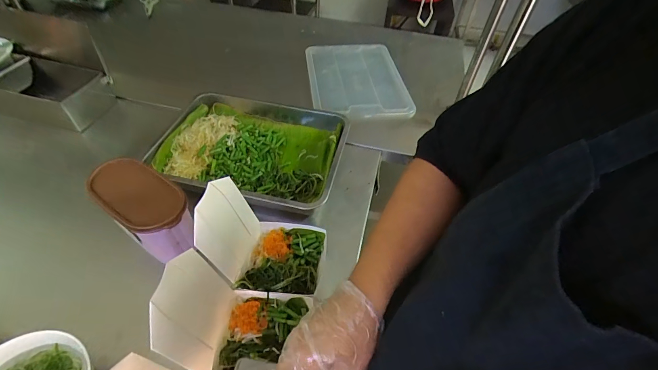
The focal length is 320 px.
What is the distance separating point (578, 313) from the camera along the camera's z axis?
0.144m

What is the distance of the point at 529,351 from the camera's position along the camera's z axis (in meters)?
0.172

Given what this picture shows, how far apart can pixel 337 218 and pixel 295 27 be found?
0.721 metres

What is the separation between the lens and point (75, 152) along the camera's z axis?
0.733 metres

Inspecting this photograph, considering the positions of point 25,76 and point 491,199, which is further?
point 25,76

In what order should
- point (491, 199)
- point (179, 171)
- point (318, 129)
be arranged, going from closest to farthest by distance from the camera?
point (491, 199), point (179, 171), point (318, 129)

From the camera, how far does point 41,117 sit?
2.383 feet

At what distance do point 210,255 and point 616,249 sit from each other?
16.18 inches

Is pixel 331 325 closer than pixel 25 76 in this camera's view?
Yes

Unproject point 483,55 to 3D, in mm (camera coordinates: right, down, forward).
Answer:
(369, -310, 773)

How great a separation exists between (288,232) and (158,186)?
0.735 ft

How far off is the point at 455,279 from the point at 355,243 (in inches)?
15.59

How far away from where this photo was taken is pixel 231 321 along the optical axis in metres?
0.465

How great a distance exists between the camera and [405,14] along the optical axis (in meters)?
2.404

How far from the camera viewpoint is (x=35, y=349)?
1.404 ft

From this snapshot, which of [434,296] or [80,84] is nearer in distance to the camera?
[434,296]

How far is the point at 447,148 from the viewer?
42.2cm

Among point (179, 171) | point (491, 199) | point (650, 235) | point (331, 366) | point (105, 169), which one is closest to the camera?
point (650, 235)

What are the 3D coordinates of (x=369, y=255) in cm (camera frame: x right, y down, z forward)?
(4.4, 7.7, 35.2)

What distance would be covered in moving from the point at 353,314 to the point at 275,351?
0.192 m

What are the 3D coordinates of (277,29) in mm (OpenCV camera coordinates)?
(-169, -508, 1054)

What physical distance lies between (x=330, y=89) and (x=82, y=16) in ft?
3.154

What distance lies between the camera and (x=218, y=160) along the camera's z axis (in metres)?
0.695
